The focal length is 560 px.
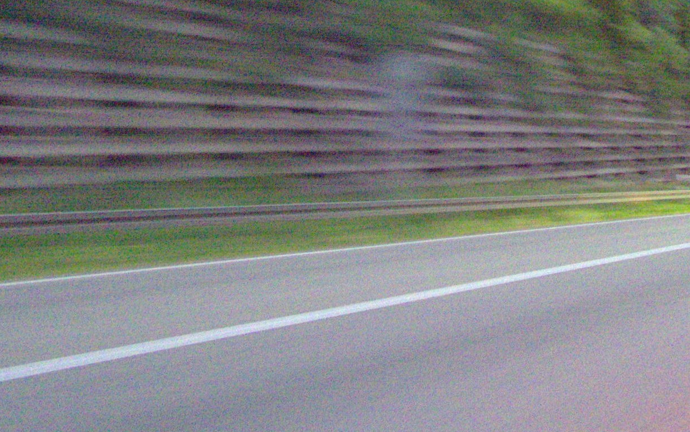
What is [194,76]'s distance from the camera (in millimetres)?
14066

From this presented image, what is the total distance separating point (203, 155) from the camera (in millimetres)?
14515

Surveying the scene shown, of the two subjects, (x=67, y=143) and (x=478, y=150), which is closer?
(x=67, y=143)

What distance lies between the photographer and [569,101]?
2376cm

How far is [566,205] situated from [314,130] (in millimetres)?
8064

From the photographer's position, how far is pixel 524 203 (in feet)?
48.3

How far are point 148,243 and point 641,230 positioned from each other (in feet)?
36.0

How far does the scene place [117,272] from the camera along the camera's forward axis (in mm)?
8320

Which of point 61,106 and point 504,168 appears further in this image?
point 504,168

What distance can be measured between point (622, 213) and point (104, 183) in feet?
48.4

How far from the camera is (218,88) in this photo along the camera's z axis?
14543mm

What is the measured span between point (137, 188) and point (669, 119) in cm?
2714

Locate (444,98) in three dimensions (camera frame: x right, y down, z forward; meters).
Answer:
(3.49, -3.95, 19.19)

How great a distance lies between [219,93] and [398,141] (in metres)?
5.85

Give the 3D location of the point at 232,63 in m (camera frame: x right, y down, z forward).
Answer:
(-2.87, -3.78, 14.60)

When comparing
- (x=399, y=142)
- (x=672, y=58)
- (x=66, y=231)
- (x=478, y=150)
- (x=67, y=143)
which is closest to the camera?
(x=66, y=231)

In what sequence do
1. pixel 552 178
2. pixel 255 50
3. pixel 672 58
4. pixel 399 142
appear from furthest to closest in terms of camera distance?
pixel 672 58 → pixel 552 178 → pixel 399 142 → pixel 255 50

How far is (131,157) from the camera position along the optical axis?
1365 centimetres

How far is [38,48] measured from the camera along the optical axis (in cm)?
1229

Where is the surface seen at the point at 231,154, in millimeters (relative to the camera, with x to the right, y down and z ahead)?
(-2897, -1549, 14857)

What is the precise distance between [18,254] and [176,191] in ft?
15.6

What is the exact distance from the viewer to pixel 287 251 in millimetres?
10225
